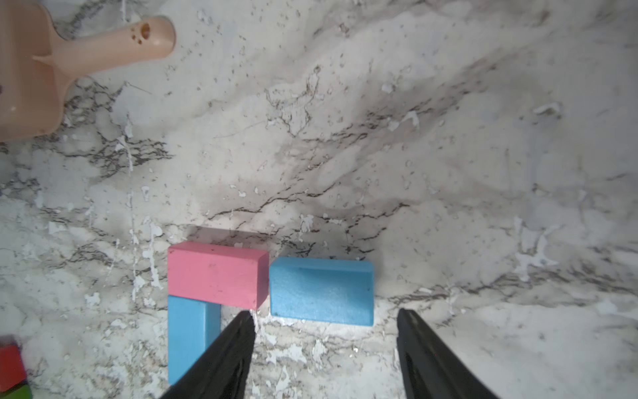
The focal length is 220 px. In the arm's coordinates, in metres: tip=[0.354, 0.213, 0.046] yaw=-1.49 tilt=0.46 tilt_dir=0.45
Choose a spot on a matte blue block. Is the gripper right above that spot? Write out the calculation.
Matte blue block: at (322, 290)
Going straight down, the gripper lands at: (328, 302)
Gap right in the picture ~ -0.004 m
Gap up in the picture ~ 0.005 m
Picture right, in the arm's axes = (cos(yaw), sin(yaw)) = (cos(-1.49), sin(-1.49)) = (0.081, -0.997)
Picture up, in the arm's axes = (-sin(yaw), cos(yaw)) = (0.997, 0.081)
Move = gap right * picture right + gap up * picture up = -0.004 * (0.081, -0.997) + 0.005 * (0.997, 0.081) = (0.005, 0.004) m
Target = tip + move = (0.354, 0.213) + (0.005, 0.004) = (0.359, 0.217) m
Distance to move = sqrt(0.005**2 + 0.004**2) = 0.006 m
Lined up (within 0.02 m)? 0.006 < 0.02, so yes
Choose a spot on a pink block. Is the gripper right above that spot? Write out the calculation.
Pink block: at (220, 275)
Going straight down, the gripper lands at: (328, 302)
Gap right in the picture ~ -0.065 m
Gap up in the picture ~ 0.006 m
Picture right, in the arm's axes = (cos(yaw), sin(yaw)) = (cos(-1.49), sin(-1.49)) = (0.081, -0.997)
Picture up, in the arm's axes = (-sin(yaw), cos(yaw)) = (0.997, 0.081)
Move = gap right * picture right + gap up * picture up = -0.065 * (0.081, -0.997) + 0.006 * (0.997, 0.081) = (0.001, 0.065) m
Target = tip + move = (0.354, 0.213) + (0.001, 0.065) = (0.355, 0.278) m
Distance to move = sqrt(0.001**2 + 0.065**2) = 0.065 m
Lined up (within 0.02 m)? 0.065 >= 0.02, so no
